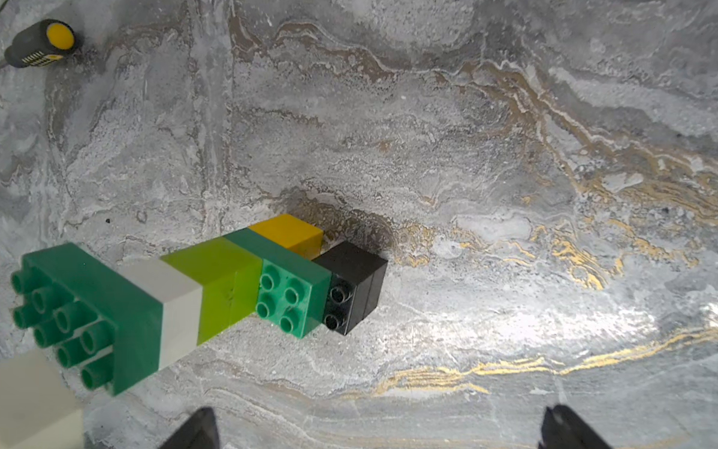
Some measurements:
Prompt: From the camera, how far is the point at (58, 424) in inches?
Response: Depth: 5.7 inches.

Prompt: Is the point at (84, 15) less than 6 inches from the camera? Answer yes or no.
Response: no

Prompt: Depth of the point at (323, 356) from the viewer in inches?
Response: Somewhere near 11.4 inches.

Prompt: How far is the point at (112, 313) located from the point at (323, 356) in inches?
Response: Approximately 6.1 inches.

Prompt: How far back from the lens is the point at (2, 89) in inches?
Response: Roughly 16.7 inches from the viewpoint.

